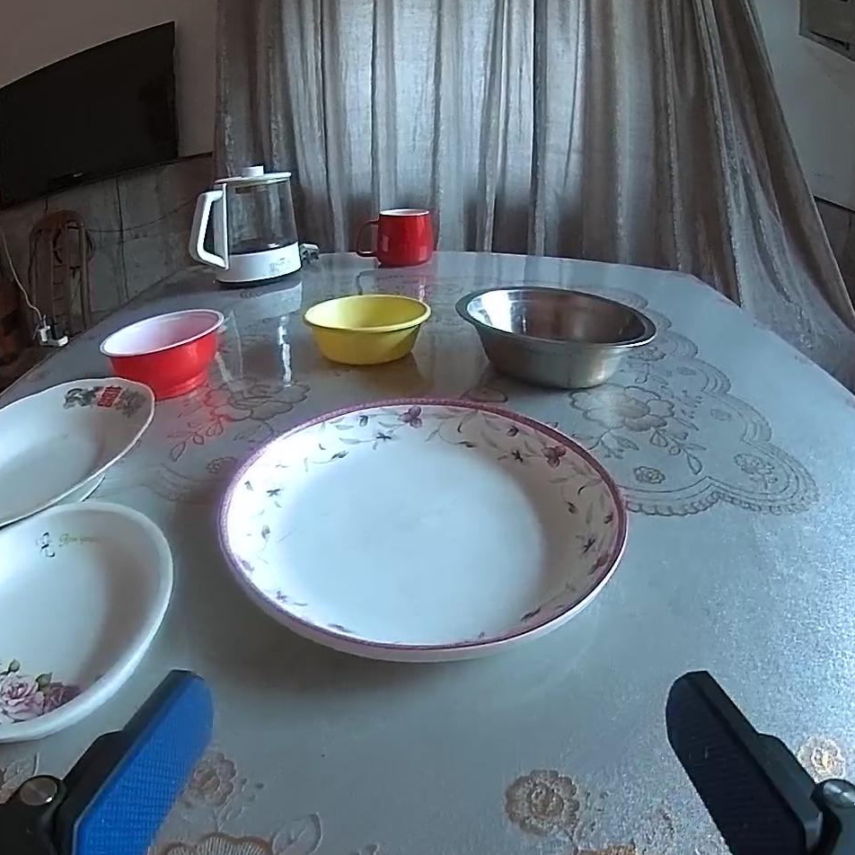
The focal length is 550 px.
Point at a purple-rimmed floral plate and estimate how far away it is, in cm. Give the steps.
Position in the image: (424, 526)
Edges: (219, 530), (626, 530)
Size in pixels = 626 - 219 = 407 px
Actual size ~ 19.9 cm
Depth = focal length * actual size / size in pixels = 550 * 19.9 / 407 = 26.9 cm
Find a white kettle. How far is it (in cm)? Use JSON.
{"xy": [253, 225], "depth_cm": 70.7}
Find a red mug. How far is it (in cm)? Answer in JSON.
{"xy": [401, 236], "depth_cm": 78.4}
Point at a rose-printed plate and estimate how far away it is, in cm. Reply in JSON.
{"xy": [42, 621], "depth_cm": 22.4}
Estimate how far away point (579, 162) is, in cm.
165.3
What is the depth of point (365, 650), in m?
0.203
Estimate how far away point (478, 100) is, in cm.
153.7
